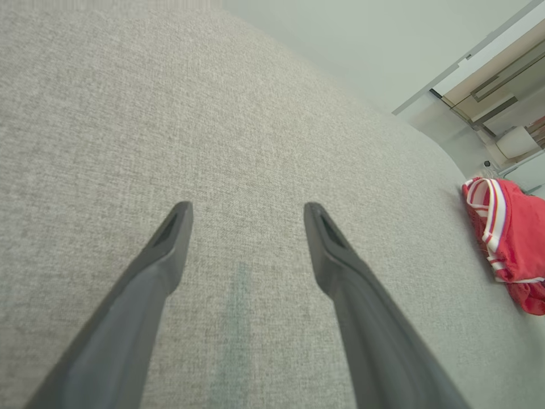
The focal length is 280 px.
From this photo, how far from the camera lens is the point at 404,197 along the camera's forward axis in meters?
0.27

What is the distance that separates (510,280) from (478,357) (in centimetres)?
11.2

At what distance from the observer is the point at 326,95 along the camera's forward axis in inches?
11.53

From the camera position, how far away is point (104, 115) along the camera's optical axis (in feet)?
0.38

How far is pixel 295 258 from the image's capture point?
153 millimetres

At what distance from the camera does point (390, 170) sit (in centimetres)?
28.8

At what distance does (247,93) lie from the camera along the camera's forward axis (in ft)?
0.64

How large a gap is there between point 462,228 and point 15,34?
1.417 ft

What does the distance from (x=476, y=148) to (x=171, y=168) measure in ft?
12.37

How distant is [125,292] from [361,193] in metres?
0.20

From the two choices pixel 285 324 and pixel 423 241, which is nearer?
pixel 285 324

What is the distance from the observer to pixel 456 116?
325.1cm

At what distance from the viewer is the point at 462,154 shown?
8.523 feet

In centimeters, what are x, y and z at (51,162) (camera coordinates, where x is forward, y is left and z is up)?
(9.5, 8.5, 1.6)

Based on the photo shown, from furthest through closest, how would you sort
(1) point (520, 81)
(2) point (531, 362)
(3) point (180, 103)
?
(1) point (520, 81) > (2) point (531, 362) > (3) point (180, 103)

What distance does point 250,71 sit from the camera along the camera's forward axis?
8.57 inches

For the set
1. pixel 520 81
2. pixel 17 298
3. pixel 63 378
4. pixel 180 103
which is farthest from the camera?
pixel 520 81

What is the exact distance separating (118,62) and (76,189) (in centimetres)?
8.1

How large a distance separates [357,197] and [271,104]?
0.316ft

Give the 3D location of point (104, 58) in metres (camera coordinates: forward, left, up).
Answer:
(0.131, 0.088, 0.077)

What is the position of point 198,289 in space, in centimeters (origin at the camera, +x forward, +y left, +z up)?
(11.4, 3.1, -3.6)

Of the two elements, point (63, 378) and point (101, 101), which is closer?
point (63, 378)

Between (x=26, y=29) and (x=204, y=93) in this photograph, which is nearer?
(x=26, y=29)
